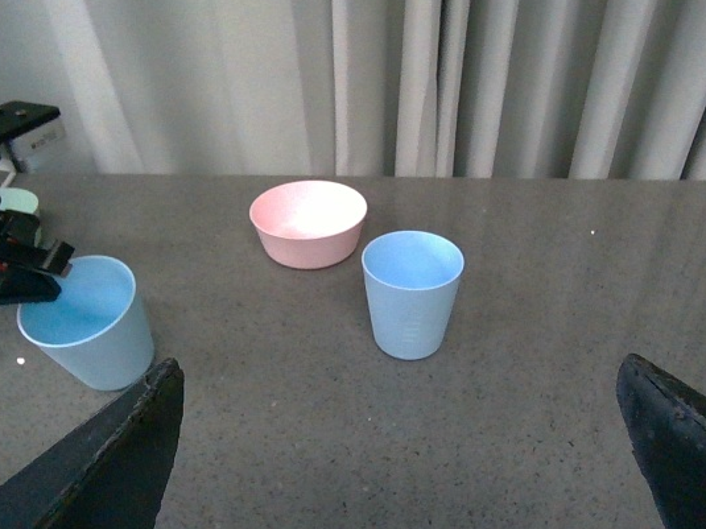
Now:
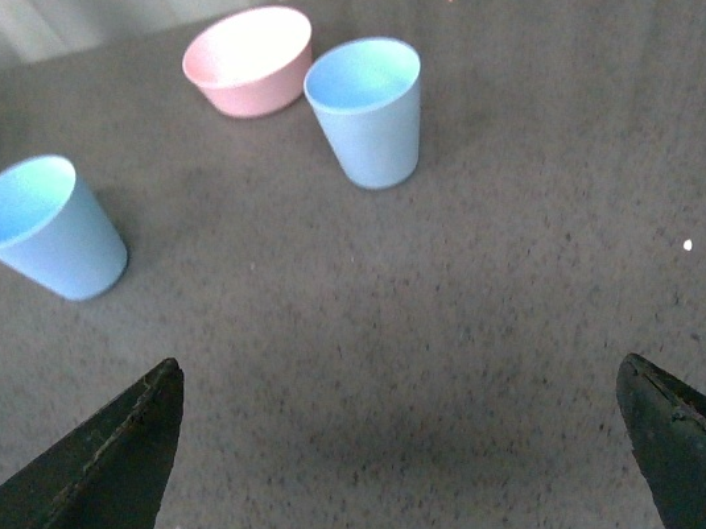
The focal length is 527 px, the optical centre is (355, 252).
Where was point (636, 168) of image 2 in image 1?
hidden
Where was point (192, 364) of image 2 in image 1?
[197, 488]
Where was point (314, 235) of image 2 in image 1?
[337, 388]
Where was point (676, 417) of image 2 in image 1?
on the gripper
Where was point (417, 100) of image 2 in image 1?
[455, 292]
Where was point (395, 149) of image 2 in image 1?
[427, 328]
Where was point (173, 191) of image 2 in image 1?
[212, 317]
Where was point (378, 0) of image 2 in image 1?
[422, 196]
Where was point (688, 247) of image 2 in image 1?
hidden
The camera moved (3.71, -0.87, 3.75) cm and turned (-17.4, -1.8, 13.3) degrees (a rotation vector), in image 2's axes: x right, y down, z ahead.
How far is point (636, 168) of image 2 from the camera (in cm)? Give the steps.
In image 1: hidden, so can't triangulate
Depth by eye ≈ 35.3 cm
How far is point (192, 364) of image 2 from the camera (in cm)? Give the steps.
In image 1: (197, 488)
Lens distortion: small
Without the rotation = (197, 488) rotated by (17.4, 1.8, -13.3) degrees = (263, 339)
Parallax in x = 263 - 192 = 71 px
Pixels from centre = 263 - 355 = -92 px
Depth = (focal length × move right - pixels from centre × move ahead) / parallax = (527 × 3.71 - (-92) × 3.75) / 71 = (1955.17 - (-345)) / 71 = 2300.17 / 71 = 32.4 cm
